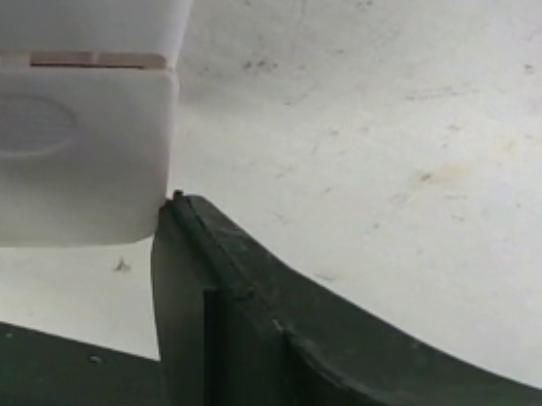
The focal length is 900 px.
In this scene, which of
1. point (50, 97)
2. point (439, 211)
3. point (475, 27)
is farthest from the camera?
point (439, 211)

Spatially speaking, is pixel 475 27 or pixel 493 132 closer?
pixel 475 27

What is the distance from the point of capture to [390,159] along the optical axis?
19.4 centimetres

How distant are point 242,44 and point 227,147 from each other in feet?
0.096

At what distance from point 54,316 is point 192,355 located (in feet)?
0.404

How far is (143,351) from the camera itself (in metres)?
0.251

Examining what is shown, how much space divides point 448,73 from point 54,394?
155 mm

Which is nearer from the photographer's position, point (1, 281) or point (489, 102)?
point (489, 102)

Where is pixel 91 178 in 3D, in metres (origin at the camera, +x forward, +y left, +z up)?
(0.141, 0.028, 0.004)

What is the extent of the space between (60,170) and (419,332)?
5.97 inches

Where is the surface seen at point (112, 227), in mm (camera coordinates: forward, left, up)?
(148, 26, -4)

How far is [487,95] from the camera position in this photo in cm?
18.2

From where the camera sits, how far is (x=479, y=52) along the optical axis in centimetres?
17.1

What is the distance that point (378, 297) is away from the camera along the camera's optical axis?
24.5 cm

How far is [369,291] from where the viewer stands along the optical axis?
242 mm

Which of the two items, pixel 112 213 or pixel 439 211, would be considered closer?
pixel 112 213

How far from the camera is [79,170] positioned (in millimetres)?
139

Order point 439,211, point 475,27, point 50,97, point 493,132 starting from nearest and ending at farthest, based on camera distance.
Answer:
point 50,97 → point 475,27 → point 493,132 → point 439,211

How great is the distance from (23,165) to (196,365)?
0.045 m

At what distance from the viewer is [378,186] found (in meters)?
0.202

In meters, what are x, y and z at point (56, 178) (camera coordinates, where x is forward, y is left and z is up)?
(0.139, 0.033, 0.004)

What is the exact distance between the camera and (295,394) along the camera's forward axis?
0.250 feet

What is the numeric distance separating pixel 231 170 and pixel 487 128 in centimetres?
5.0
